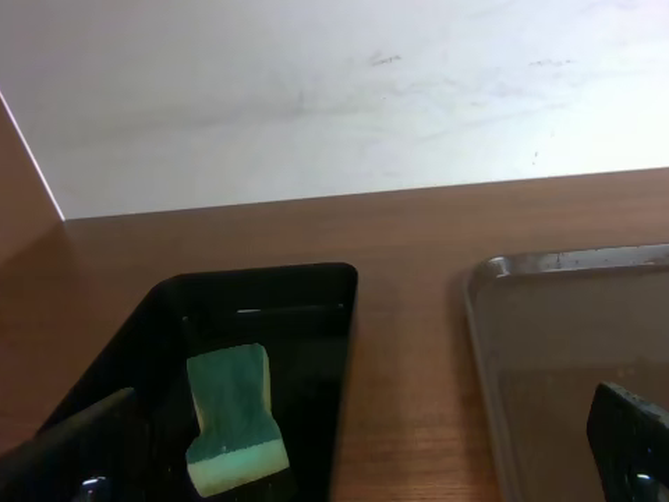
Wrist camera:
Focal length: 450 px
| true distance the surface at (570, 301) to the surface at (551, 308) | 19 millimeters |
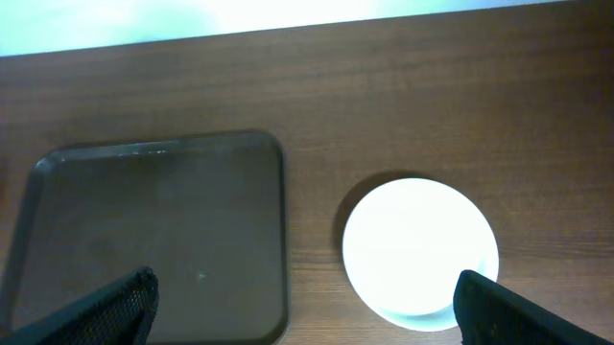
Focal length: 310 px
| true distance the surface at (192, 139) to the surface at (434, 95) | 393 millimeters |
